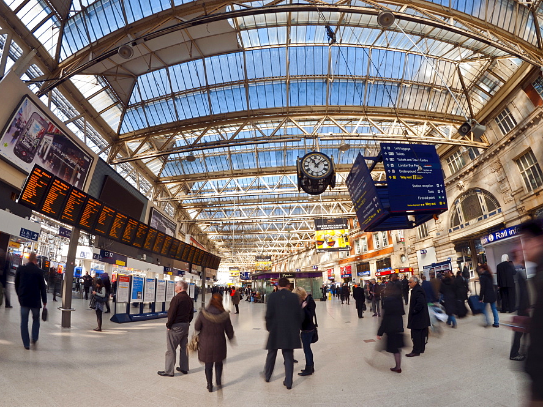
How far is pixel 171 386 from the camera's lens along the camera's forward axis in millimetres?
4643

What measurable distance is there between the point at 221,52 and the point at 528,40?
1643 cm

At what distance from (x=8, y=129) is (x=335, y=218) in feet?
81.5

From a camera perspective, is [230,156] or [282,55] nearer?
[282,55]

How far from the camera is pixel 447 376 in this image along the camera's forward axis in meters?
4.75

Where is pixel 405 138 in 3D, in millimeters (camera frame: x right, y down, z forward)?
(8071, -3941, 17372)

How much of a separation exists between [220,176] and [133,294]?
45.4 ft

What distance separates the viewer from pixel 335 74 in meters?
17.9

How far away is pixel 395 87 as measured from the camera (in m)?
18.7

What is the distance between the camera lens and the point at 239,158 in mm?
24955

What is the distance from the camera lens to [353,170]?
48.2 ft

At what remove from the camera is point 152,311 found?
49.0ft

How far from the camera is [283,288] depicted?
525cm

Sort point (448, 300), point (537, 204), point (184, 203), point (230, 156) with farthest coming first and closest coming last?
point (184, 203) → point (230, 156) → point (537, 204) → point (448, 300)

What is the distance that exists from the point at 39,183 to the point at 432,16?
51.8 ft

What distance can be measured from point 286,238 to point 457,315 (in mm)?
44446

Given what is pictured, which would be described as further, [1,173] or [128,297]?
[128,297]

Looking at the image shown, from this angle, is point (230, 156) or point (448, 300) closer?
point (448, 300)

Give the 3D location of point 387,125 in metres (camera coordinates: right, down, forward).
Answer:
(9.11, -6.17, 22.72)

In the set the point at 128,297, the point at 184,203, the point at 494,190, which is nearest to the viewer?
the point at 128,297

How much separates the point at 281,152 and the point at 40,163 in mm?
17258

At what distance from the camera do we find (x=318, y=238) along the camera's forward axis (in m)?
30.2

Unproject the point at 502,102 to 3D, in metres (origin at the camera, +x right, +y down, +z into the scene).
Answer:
(14.77, -6.45, 18.45)
